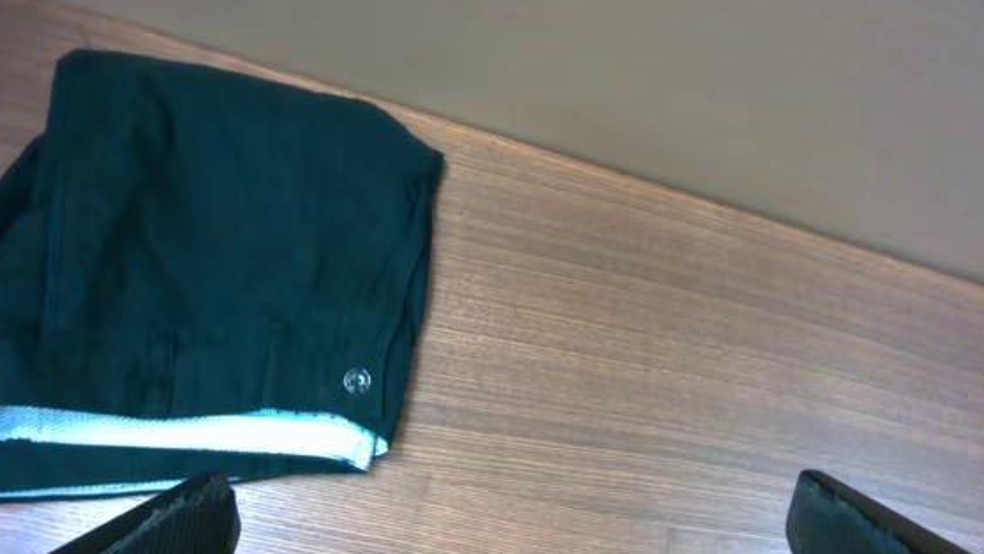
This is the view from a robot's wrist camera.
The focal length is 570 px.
Lateral shift needed to align the end effector with the black fabric at (193,247)?
Left: 195mm.

Does the TCP fall short of the black fabric at (193,247) after 100mm along its heading? (yes/no)
Yes.

